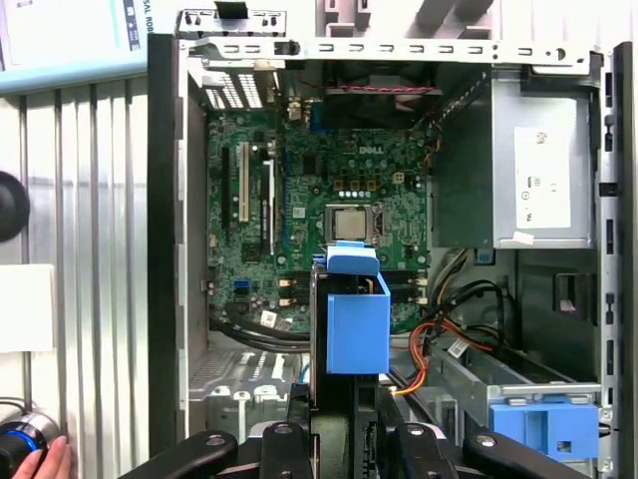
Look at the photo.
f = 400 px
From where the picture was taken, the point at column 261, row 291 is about seventeen inches away.
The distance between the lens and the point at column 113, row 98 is eighteen inches.
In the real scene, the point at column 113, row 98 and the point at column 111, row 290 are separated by nine inches, point to point.
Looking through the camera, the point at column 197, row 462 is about four inches away.
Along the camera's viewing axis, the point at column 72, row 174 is eighteen inches out.
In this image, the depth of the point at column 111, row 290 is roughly eighteen inches.
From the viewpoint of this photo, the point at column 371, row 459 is five inches away.
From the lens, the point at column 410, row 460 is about four inches away.
